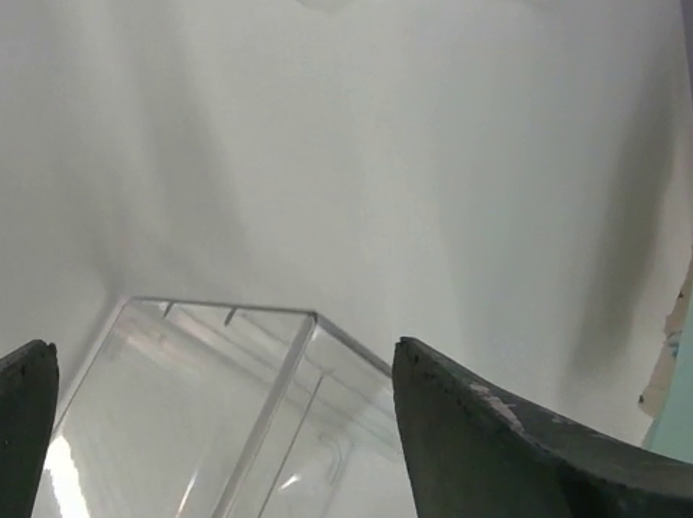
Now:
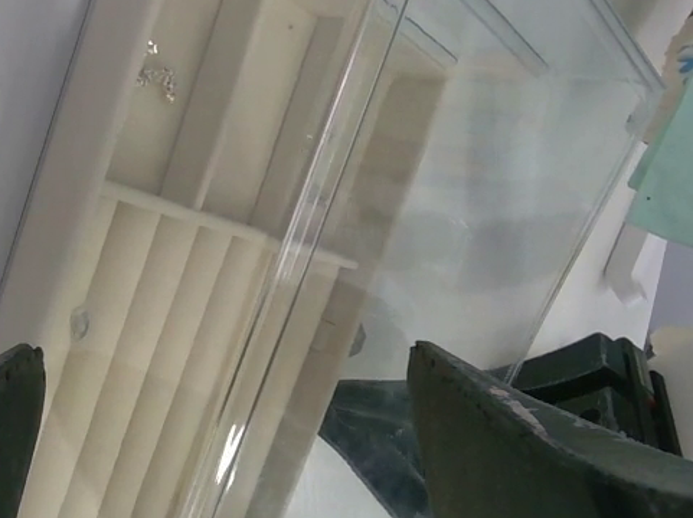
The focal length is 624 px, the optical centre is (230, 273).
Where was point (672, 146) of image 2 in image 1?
[678, 442]
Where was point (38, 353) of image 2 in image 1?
on the gripper
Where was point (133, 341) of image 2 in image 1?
out of view
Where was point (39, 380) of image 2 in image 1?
on the gripper
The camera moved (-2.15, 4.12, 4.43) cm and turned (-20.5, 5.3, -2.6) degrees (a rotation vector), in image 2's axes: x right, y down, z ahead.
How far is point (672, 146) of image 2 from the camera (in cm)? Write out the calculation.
Match in image 1: (678, 442)
Lens distortion: small
Corrected for the turn = (678, 442) rotated by (20.5, -5.3, 2.6) degrees = (580, 229)
Shift in x = 580 - 672 = -92 px
Pixels from centre = 580 - 230 = 350 px
Depth = (focal length × move right - pixels from centre × move ahead) / shift = (624 × (-2.15) - 350 × 4.43) / (-92) = (-1341.6 - 1550.5) / (-92) = -2892.1 / (-92) = 31.4 cm
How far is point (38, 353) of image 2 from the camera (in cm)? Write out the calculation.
Match in image 1: it moves with the camera, so can't triangulate
Depth ≈ 14.2 cm
